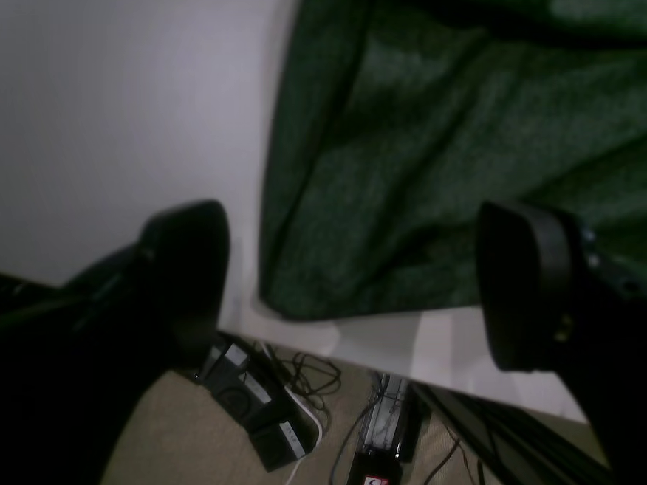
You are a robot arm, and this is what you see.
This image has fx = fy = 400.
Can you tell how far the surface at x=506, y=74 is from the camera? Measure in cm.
The surface at x=506, y=74 appears at a camera distance of 14.3 centimeters.
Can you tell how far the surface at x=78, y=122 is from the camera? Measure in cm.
The surface at x=78, y=122 appears at a camera distance of 13.6 centimeters.
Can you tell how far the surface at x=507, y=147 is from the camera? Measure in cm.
The surface at x=507, y=147 appears at a camera distance of 14.2 centimeters.
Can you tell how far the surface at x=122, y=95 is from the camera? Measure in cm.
The surface at x=122, y=95 appears at a camera distance of 13.7 centimeters.
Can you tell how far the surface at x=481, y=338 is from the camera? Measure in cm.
The surface at x=481, y=338 appears at a camera distance of 14.4 centimeters.
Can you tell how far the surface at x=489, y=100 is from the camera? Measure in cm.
The surface at x=489, y=100 appears at a camera distance of 14.3 centimeters.
